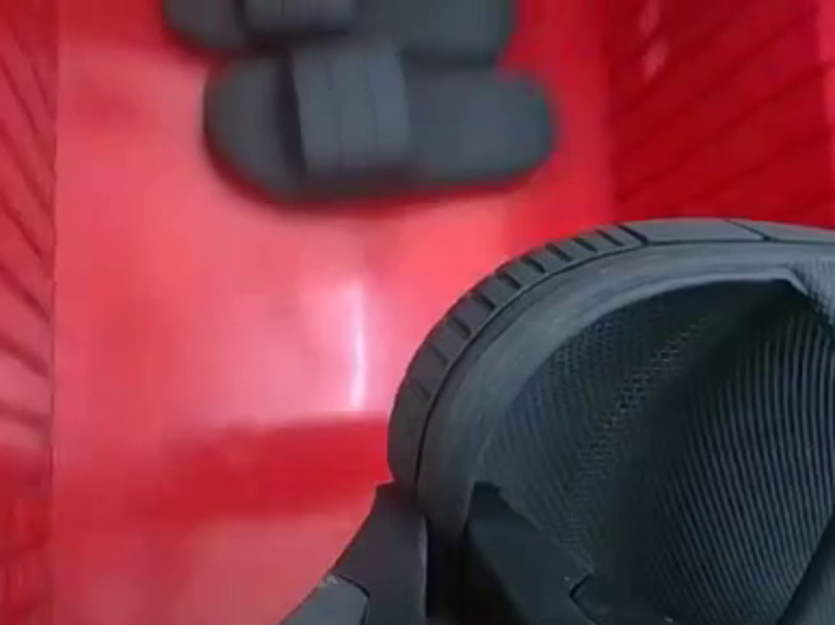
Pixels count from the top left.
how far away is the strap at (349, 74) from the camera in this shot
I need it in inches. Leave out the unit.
17
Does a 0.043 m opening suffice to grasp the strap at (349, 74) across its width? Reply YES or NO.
NO
